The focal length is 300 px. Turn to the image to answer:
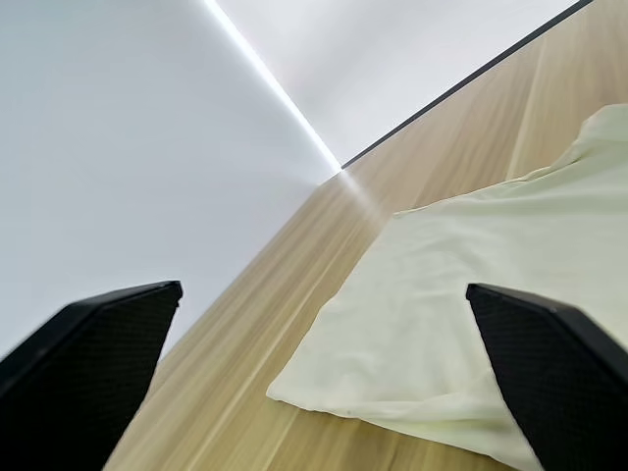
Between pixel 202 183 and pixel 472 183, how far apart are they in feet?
2.111

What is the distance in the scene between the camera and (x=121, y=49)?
2.267ft

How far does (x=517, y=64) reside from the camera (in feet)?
1.756

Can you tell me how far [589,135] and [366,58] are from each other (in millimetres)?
724

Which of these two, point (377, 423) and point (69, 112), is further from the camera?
point (69, 112)

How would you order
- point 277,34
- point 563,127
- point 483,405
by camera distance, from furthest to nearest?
point 277,34
point 563,127
point 483,405

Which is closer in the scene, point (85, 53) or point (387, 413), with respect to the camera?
point (387, 413)

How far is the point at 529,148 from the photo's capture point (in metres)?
0.316

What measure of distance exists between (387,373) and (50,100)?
0.815m

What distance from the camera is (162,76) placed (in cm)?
73.9

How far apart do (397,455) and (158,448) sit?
33.0cm

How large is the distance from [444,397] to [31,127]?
82.5 cm

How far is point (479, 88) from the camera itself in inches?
22.68

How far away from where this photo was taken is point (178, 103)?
75.3 cm

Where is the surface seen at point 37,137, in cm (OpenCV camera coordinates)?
(-55.4, -23.4, 57.9)

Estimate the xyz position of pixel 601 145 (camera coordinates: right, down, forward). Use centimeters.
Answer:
(23.7, -9.3, 24.6)

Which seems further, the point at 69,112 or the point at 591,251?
the point at 69,112

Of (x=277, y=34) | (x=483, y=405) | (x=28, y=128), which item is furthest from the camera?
(x=277, y=34)

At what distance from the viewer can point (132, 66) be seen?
2.302ft

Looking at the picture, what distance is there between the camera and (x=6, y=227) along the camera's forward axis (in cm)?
54.0

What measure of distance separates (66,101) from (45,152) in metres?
0.122

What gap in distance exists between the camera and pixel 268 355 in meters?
0.354

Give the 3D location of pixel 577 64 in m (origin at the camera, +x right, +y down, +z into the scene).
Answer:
(0.338, -0.251, 0.382)
